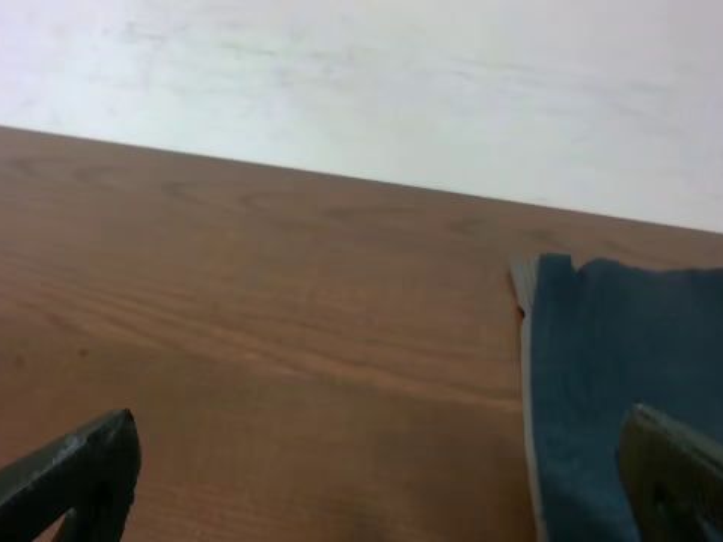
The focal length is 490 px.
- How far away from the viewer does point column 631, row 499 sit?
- Point column 631, row 499 sits about 0.089 m away.
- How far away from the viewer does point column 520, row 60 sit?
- Point column 520, row 60 sits about 0.504 m away.
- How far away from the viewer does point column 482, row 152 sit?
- Point column 482, row 152 sits about 0.560 m away.
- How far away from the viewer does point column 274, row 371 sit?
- Point column 274, row 371 sits about 0.334 m away.
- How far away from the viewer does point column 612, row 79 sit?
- Point column 612, row 79 sits about 0.495 m away.
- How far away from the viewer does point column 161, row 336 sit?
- Point column 161, row 336 sits about 0.356 m away.
